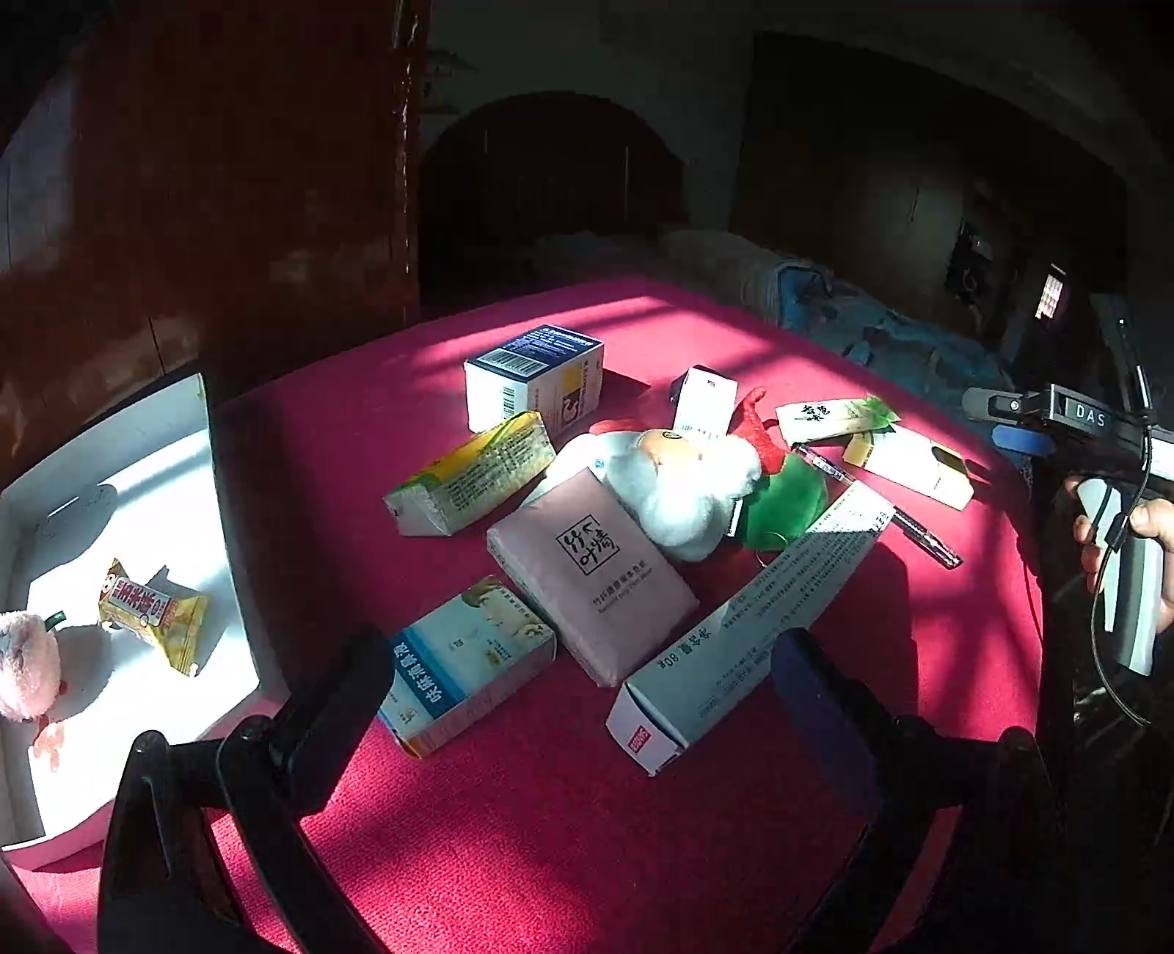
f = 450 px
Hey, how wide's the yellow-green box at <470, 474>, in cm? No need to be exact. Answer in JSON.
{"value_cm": 3}
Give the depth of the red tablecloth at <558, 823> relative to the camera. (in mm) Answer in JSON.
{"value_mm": 126}
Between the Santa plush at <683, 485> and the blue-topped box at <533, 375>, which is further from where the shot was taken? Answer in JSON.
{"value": "blue-topped box"}
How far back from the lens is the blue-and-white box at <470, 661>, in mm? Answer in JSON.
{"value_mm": 145}
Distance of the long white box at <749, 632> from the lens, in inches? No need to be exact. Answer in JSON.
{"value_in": 6}
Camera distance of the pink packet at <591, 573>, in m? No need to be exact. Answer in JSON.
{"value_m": 0.16}
